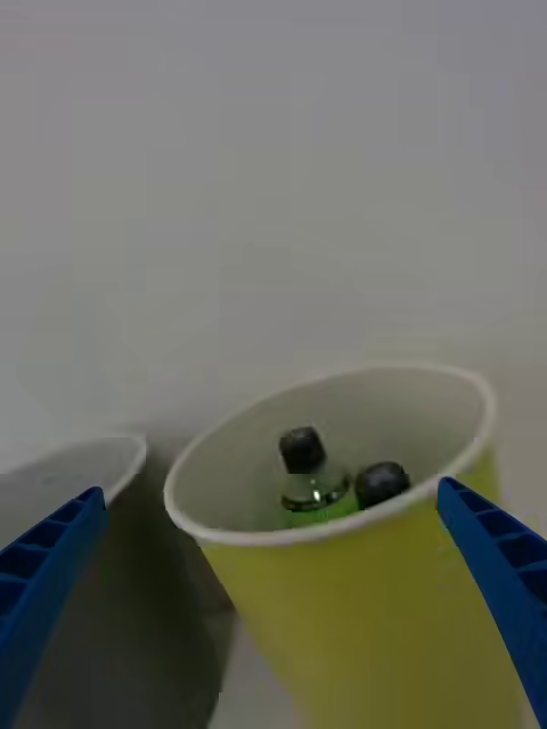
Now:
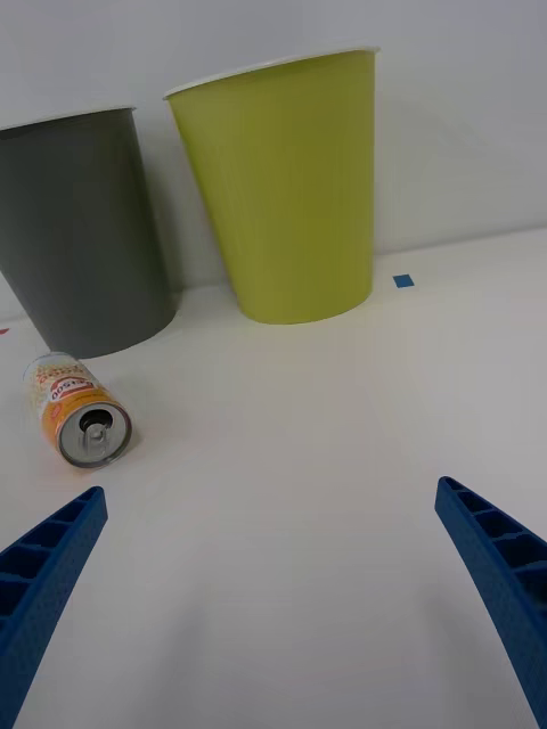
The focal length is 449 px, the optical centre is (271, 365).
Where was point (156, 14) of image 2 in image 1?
[172, 327]
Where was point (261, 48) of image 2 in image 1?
[309, 347]
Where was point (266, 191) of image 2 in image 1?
[329, 660]
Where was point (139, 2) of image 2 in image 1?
[151, 318]
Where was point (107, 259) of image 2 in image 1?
[104, 699]
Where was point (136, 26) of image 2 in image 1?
[149, 342]
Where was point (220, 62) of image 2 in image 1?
[257, 367]
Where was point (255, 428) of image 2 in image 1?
out of view
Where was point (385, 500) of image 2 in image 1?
out of view
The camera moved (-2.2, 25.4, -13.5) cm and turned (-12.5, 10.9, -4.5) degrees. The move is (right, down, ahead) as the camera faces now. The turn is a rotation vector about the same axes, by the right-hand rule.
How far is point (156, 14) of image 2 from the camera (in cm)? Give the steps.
Match in image 1: (172, 327)
Lens distortion: too large to triangulate
Depth ≈ 46.8 cm
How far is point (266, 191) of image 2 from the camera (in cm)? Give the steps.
Match in image 1: (329, 660)
Lens distortion: small
Corrected for the turn = (329, 660) rotated by (12.5, -10.9, 4.5) degrees = (224, 535)
Shift in y = 535 − 191 = 344 px
Pixels from centre = 535 − 365 = 170 px
Depth = (focal length × move down − pixels from centre × move ahead) / shift = (449 × 25.4 − 170 × (-13.5)) / 344 = (11404.6 − (-2295)) / 344 = 13699.6 / 344 = 39.8 cm
